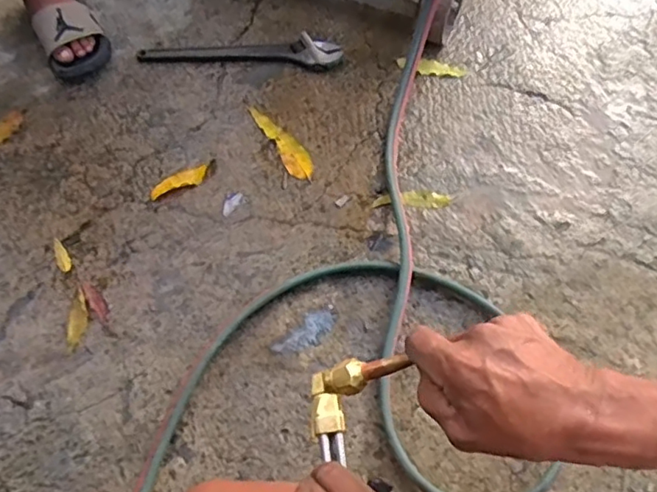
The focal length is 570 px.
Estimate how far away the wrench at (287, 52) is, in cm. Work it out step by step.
Edge pixels: (139, 50), (342, 61)
Physical span across the view ≈ 38.4 cm
Span in pixels = sqrt((342 - 139)^2 + (61 - 50)^2) = 203 px
Distance = focal length * physical span / span in pixels = 570 * 38.4 / 203 = 107.8 cm
